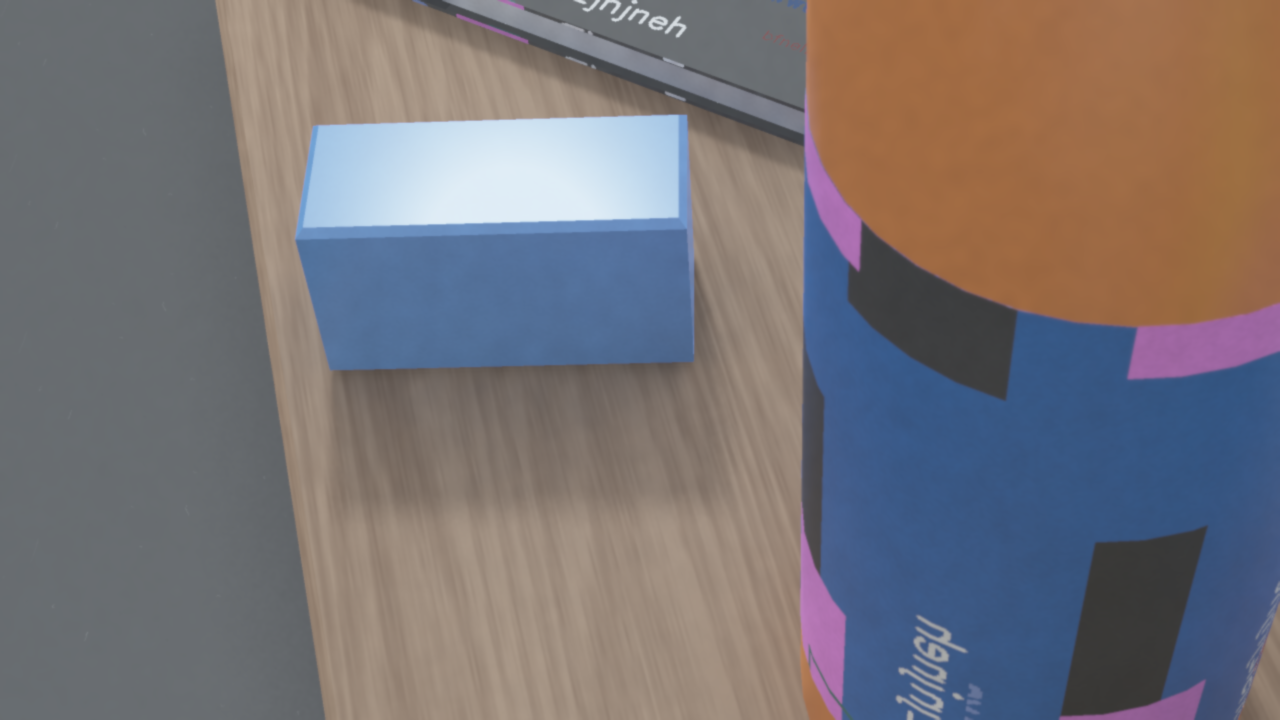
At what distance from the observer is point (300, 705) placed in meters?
1.084

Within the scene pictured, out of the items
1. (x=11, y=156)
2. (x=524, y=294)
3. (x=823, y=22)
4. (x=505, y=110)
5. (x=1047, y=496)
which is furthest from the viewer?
(x=11, y=156)

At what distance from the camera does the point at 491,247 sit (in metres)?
0.339

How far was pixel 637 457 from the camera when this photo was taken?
0.350 m

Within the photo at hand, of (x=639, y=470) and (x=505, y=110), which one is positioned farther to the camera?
(x=505, y=110)

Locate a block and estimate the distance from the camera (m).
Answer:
(500, 242), 0.338 m

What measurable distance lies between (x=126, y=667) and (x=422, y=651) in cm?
81.9

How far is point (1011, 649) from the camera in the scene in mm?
256

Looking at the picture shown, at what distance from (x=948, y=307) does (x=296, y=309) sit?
0.186 meters

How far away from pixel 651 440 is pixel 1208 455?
140mm

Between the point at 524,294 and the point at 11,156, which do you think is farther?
the point at 11,156

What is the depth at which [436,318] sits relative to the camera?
0.353 meters

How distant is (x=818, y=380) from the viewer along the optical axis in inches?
9.88

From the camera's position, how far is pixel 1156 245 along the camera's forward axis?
198 millimetres

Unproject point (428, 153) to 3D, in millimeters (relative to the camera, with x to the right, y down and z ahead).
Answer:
(-35, -34, 347)

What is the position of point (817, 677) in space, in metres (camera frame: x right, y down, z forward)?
(0.025, 0.046, 0.301)

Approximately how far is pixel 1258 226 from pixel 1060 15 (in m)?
0.029

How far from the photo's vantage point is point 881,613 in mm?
266
